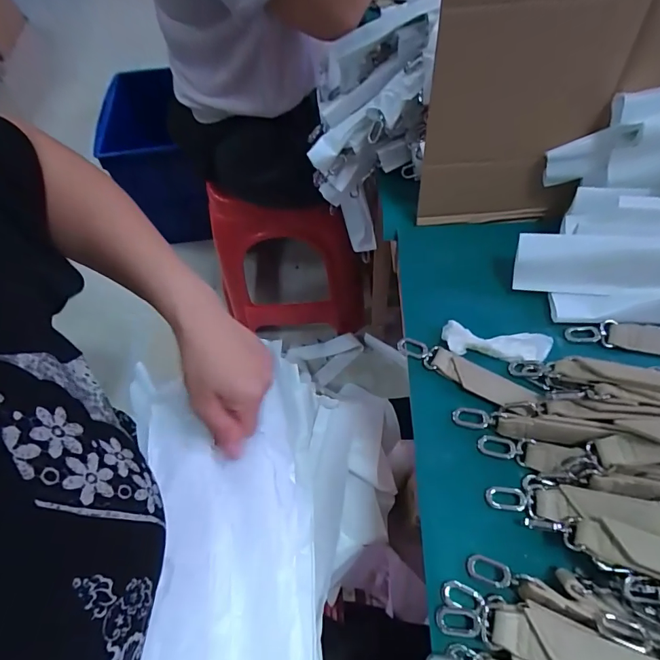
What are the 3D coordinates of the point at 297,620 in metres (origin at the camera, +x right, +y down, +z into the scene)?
(-0.025, 0.221, 0.324)

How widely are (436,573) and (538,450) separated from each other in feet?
0.407

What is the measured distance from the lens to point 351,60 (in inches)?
21.82

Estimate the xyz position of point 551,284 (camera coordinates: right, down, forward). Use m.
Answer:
(0.215, -0.044, 0.413)

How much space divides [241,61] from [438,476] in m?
0.627

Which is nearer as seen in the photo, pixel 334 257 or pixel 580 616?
pixel 580 616

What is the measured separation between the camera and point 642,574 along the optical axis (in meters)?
0.279

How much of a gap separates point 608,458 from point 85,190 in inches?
18.13

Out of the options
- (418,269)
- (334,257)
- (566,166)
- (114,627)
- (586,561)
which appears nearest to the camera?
(114,627)

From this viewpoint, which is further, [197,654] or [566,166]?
[566,166]

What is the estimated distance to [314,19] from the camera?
2.089 ft

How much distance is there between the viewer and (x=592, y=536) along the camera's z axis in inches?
11.61

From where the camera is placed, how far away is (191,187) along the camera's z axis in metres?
0.974

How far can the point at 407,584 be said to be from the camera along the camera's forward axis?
663 mm

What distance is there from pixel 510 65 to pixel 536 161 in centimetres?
11.9

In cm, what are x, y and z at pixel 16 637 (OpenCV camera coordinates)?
(-22.1, 21.7, 30.1)

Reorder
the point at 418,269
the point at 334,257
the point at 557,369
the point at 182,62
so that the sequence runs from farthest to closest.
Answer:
the point at 334,257
the point at 182,62
the point at 418,269
the point at 557,369

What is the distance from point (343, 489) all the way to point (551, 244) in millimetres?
330

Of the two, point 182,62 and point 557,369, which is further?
point 182,62

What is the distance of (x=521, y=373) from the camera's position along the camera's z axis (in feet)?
1.265

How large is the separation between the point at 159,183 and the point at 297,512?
910 mm

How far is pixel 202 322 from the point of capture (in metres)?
0.352

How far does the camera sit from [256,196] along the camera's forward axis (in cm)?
88.2
